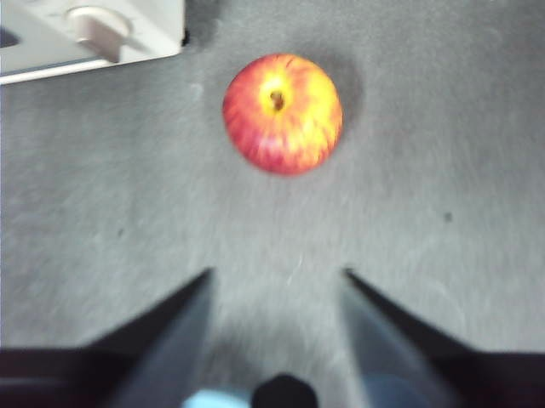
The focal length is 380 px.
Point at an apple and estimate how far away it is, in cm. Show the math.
Location: (283, 113)
Edges: (245, 66), (322, 162)
Span in pixels = √((322 - 245)² + (162 - 66)²) = 123 px
Physical span ≈ 7.5 cm
Depth = focal length × physical span / span in pixels = 380 × 7.5 / 123 = 23.2 cm
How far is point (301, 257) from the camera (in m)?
0.276
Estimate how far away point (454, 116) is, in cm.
25.9
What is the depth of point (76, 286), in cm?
32.0
